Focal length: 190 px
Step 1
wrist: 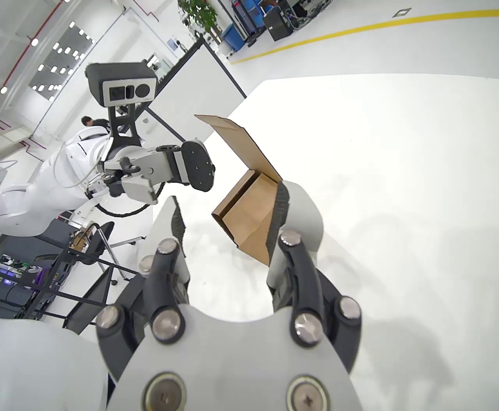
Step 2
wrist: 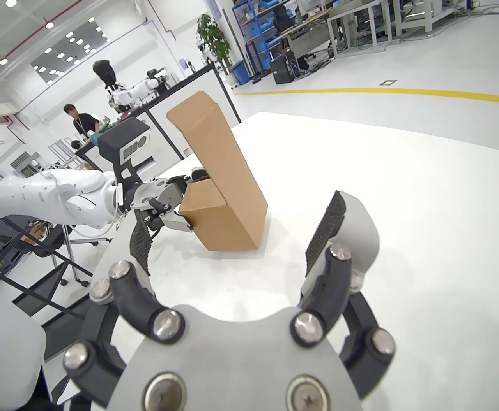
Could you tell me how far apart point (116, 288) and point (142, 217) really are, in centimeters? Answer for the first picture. Roughly 89.2 centimeters.
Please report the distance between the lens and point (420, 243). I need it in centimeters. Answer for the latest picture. Roughly 17.4 centimeters.
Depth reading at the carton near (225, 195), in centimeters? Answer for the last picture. Roughly 19.5 centimeters.
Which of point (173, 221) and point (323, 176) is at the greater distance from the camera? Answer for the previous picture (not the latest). Point (323, 176).
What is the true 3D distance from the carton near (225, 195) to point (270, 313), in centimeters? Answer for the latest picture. Roughly 13.5 centimeters.
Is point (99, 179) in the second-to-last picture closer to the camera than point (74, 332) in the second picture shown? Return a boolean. True
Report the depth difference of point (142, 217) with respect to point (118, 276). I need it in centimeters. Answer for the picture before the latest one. Roughly 50.7 centimeters.
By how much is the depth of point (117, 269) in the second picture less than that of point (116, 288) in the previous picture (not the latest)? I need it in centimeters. 178.4 centimeters.
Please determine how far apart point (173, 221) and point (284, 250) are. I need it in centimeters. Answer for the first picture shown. Roughly 5.8 centimeters.
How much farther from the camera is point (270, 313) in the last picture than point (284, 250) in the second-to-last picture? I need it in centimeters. 12.0 centimeters.
